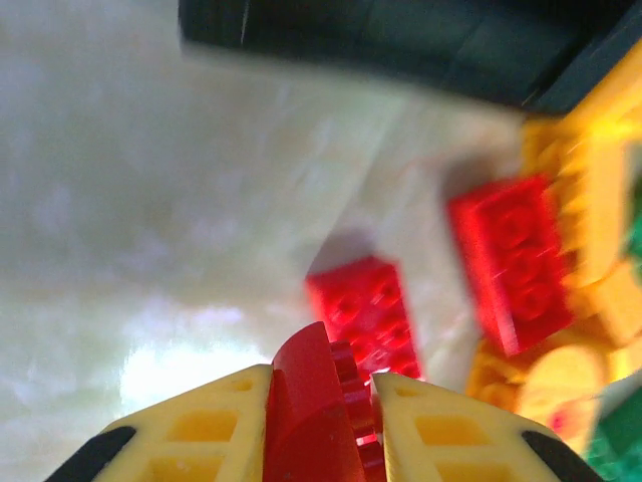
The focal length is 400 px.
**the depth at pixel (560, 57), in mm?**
It's roughly 115 mm from the lens.

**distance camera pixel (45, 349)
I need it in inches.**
Somewhere near 5.1 in.

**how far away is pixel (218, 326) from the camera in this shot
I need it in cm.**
14.4 cm or so.

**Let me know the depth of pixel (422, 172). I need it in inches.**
That's 6.2 in.

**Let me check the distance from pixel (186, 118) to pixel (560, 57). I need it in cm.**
11.8 cm

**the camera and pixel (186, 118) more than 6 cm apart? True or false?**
true

